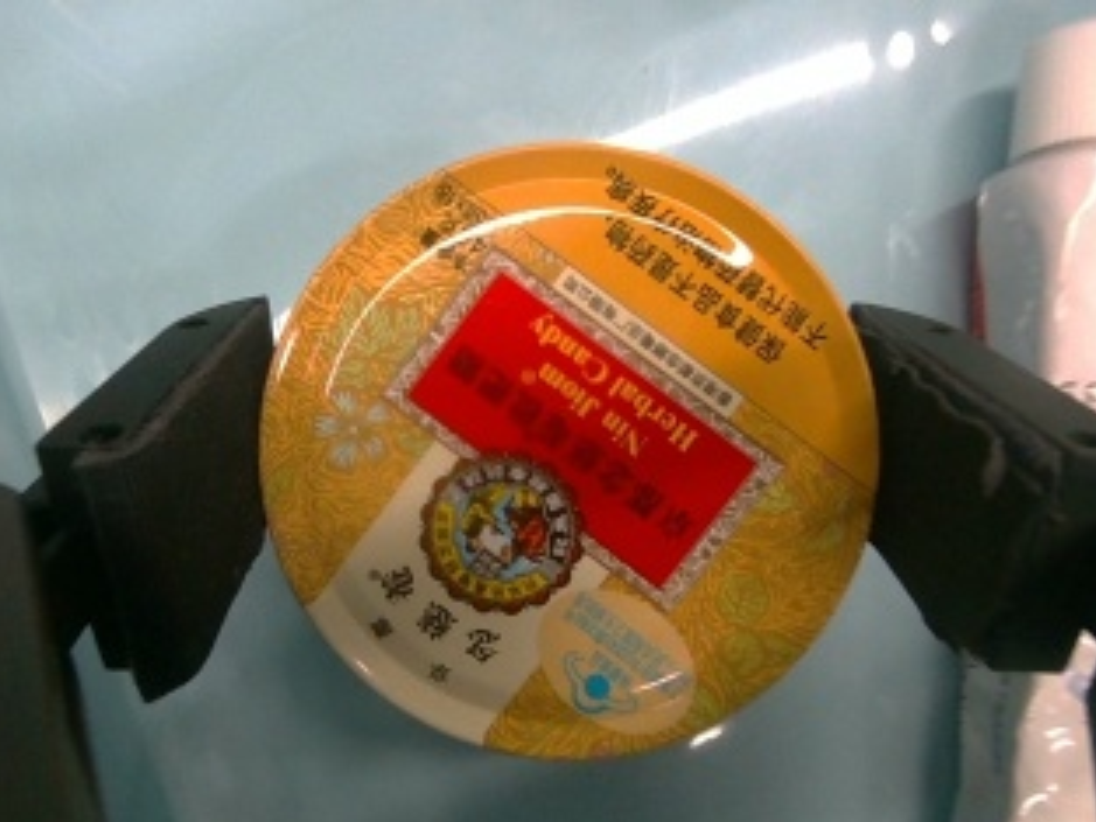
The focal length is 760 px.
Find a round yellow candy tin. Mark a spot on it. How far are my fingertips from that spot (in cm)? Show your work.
Where the fingertips would meet: pixel (537, 387), depth ≈ 10.8 cm
Round yellow candy tin: pixel (569, 414), depth ≈ 7.8 cm
Ahead = object depth − fingertip depth = 7.8 − 10.8 = -3.0 cm
Right of the fingertips ≈ 0.2 cm
Down from the fingertips ≈ 0.4 cm
Total distance = √(ahead² + right² + down²) = √((-3.0)² + 0.2² + 0.4²) = 3.0 cm
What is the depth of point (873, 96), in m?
0.111
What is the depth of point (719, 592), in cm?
7.9
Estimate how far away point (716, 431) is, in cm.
7.8
